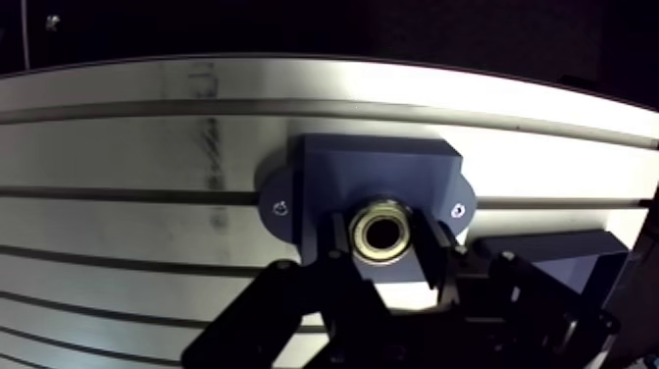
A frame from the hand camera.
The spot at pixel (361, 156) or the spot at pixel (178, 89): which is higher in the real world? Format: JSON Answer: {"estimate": "spot at pixel (361, 156)"}
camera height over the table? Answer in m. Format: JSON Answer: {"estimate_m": 0.179}
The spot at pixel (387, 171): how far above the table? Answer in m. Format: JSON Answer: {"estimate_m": 0.024}
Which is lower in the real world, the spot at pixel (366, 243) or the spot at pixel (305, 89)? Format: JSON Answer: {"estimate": "spot at pixel (305, 89)"}
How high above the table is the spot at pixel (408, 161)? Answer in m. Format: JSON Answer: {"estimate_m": 0.023}
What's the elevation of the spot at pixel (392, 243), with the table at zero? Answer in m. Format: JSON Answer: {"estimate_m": 0.033}
